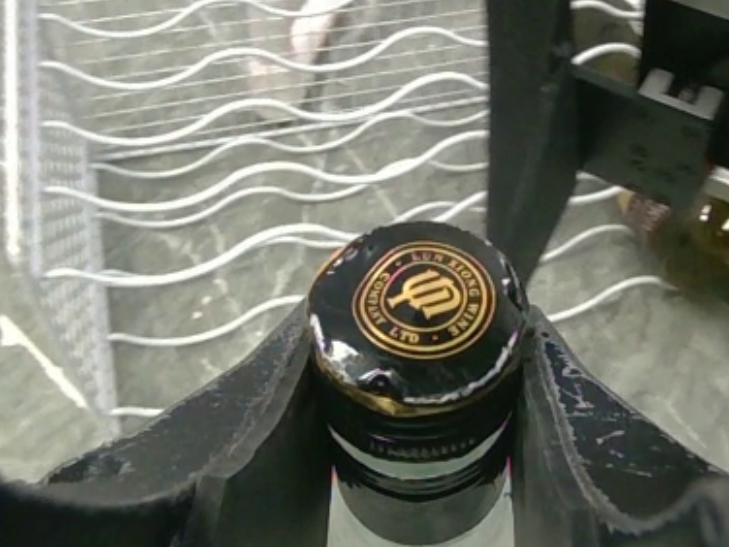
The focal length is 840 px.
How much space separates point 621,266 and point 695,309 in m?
0.048

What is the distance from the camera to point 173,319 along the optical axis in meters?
0.456

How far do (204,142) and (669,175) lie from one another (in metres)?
0.354

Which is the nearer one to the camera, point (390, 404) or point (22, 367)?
point (390, 404)

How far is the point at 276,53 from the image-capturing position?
0.497 m

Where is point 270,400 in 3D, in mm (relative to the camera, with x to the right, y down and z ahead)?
(-10, 14, 98)

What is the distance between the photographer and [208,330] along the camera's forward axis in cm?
45.1

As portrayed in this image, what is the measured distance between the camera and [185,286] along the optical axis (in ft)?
1.539

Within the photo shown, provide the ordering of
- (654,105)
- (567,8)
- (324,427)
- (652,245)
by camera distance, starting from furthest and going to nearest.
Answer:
(652,245) > (654,105) > (567,8) > (324,427)

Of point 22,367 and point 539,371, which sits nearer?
point 539,371

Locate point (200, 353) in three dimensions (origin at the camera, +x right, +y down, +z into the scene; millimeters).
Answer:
(-81, 40, 443)

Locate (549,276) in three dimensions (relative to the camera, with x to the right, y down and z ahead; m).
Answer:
(0.107, 0.002, 0.471)

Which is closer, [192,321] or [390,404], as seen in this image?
[390,404]

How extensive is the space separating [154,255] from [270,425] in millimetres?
408

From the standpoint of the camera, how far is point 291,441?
0.087 meters

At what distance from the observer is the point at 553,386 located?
102mm

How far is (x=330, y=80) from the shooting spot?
569 millimetres

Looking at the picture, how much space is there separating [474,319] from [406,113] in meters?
0.448

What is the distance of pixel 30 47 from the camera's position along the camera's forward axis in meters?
0.387

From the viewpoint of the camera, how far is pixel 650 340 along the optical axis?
17.47 inches

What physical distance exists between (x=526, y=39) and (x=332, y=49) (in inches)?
16.03

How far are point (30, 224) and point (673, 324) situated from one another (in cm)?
32.3

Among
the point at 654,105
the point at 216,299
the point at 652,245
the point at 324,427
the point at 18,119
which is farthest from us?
the point at 216,299
